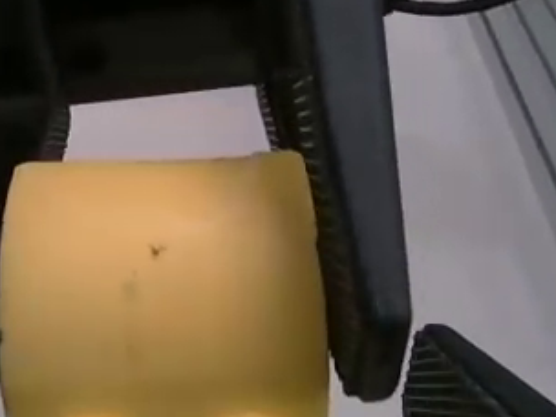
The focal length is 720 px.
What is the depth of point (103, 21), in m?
0.13
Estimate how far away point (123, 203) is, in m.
0.08
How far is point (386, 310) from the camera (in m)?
0.06
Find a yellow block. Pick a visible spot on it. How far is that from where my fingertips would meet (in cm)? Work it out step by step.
Where the fingertips would meet: at (178, 370), depth ≈ 9.5 cm
Yellow block: at (165, 299), depth ≈ 7.0 cm
Forward = object depth - fingertip depth = 7.0 - 9.5 = -2.5 cm
Right of the fingertips ≈ -0.1 cm
Down from the fingertips ≈ -1.6 cm
Distance = sqrt(forward^2 + right^2 + down^2) = sqrt((-2.5)^2 + (-0.1)^2 + (-1.6)^2) = 3.0 cm
